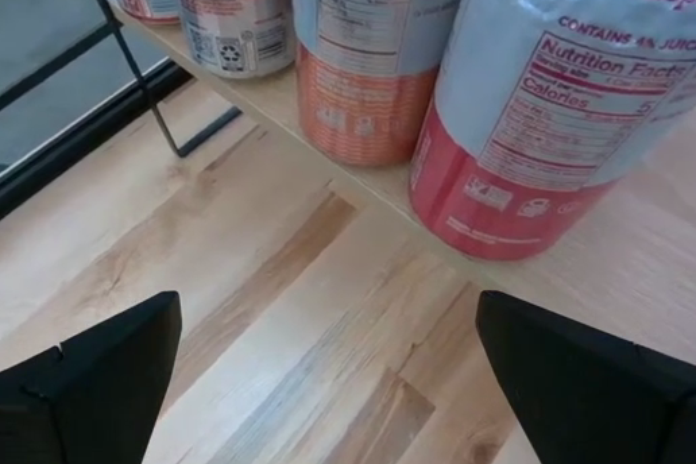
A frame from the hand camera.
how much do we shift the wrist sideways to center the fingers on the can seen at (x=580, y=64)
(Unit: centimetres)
6.0 cm to the right
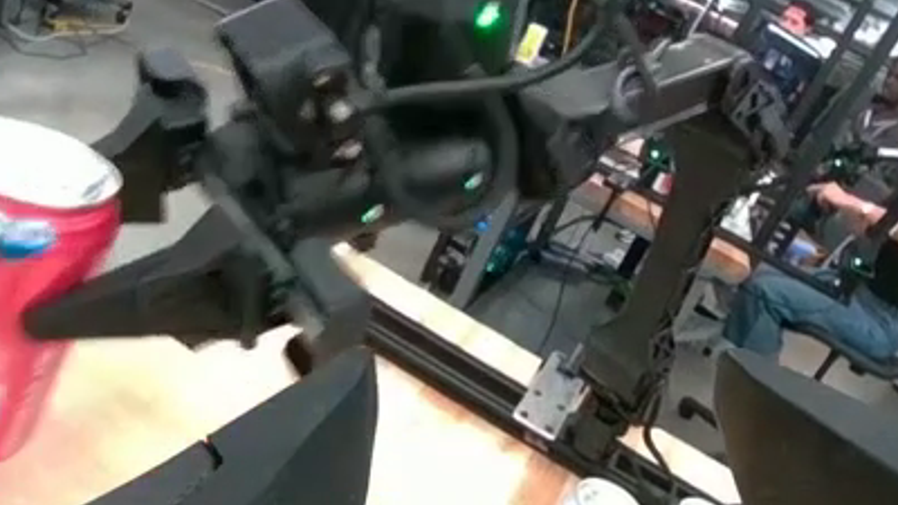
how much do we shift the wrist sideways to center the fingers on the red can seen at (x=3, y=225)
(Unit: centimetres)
16.0 cm to the left
